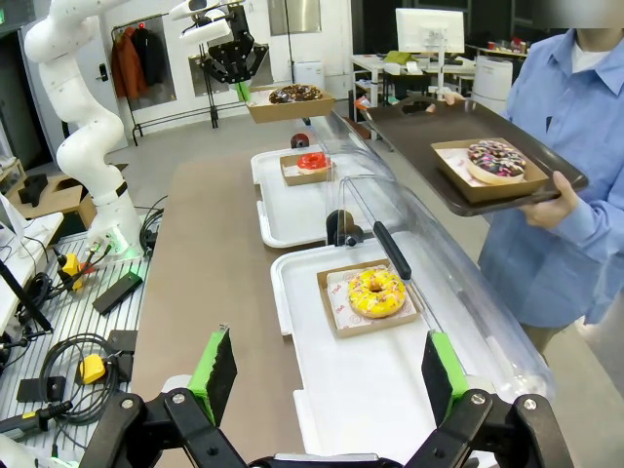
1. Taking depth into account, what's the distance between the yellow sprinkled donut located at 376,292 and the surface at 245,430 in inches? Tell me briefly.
Straight line: 11.5 inches.
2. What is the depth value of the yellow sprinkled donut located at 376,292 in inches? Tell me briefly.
Approximately 22.0 inches.
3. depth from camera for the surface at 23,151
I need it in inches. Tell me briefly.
It's roughly 134.5 inches from the lens.
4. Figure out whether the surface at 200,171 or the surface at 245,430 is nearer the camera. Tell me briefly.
Should be the surface at 245,430.
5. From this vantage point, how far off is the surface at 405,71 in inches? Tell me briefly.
105.0 inches or so.
